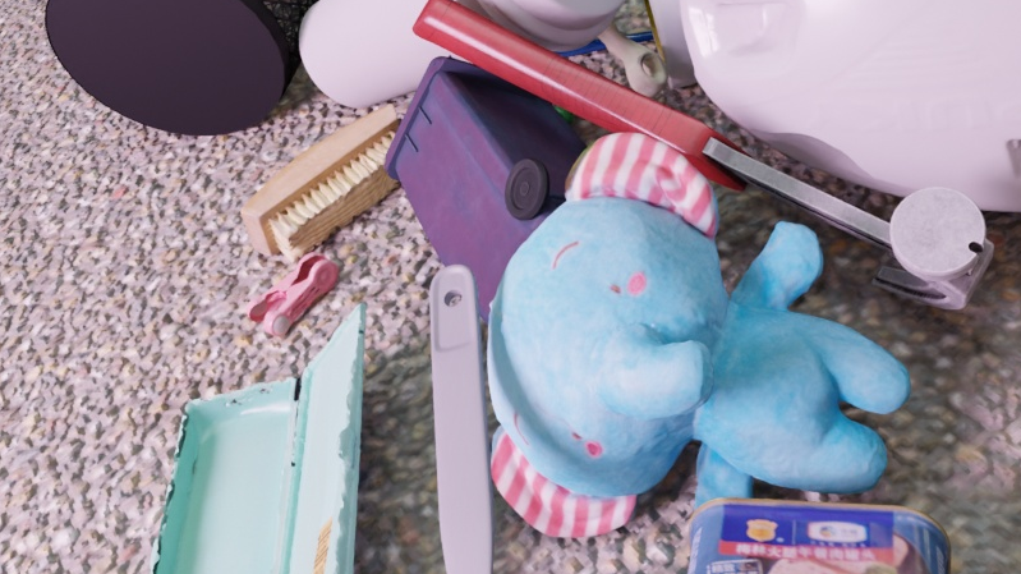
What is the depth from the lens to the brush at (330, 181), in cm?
72.4
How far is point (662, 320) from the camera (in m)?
0.44
